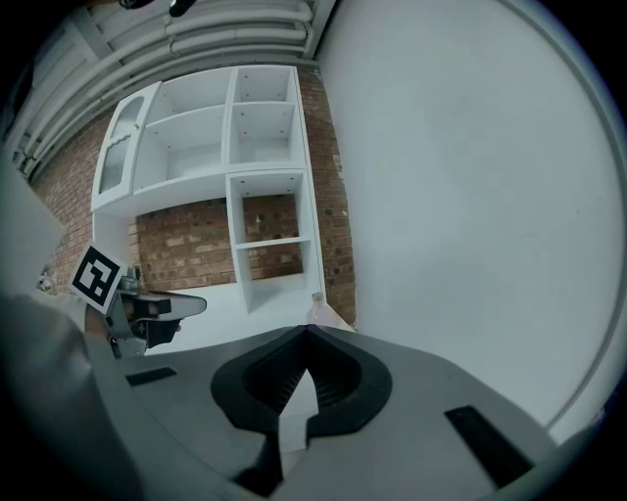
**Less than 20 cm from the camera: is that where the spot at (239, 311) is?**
No.

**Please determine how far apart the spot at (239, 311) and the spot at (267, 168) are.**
52.0 cm.

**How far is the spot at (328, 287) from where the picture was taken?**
87.3 cm.

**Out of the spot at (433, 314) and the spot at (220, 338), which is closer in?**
The spot at (220, 338).

